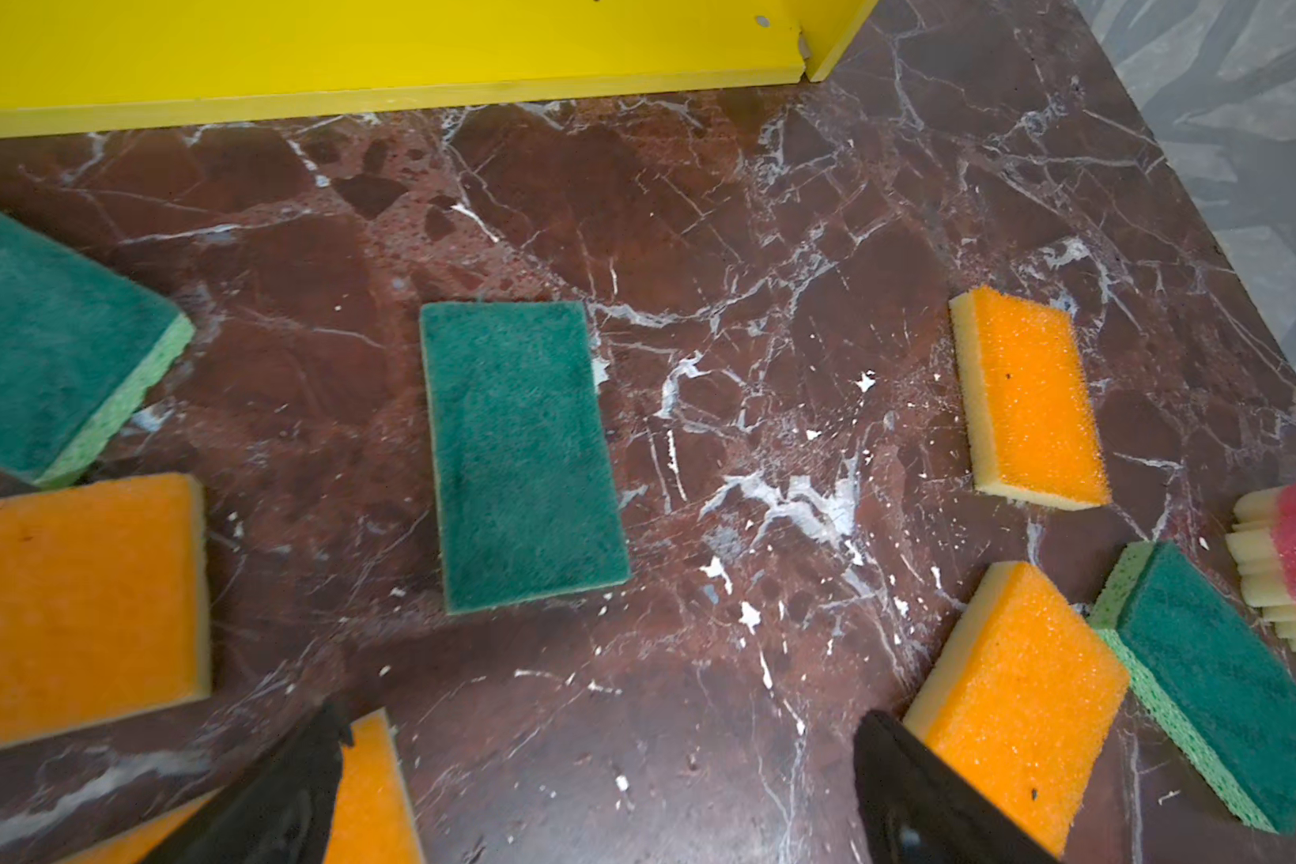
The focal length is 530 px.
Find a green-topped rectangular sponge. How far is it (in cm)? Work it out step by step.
Pixel: (528, 512)
Endpoints: (497, 303), (539, 597)
Size in the image = √((539 - 497)² + (597 - 303)²) = 297 px
Real size ≈ 11.4 cm
Depth = focal length · real size / size in the image = 530 · 11.4 / 297 = 20.3 cm
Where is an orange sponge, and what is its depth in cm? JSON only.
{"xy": [1018, 700], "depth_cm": 23.6}
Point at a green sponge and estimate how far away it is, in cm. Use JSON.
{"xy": [1224, 696], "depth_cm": 26.7}
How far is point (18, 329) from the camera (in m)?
0.182
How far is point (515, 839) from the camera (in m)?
0.190
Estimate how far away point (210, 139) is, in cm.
23.8
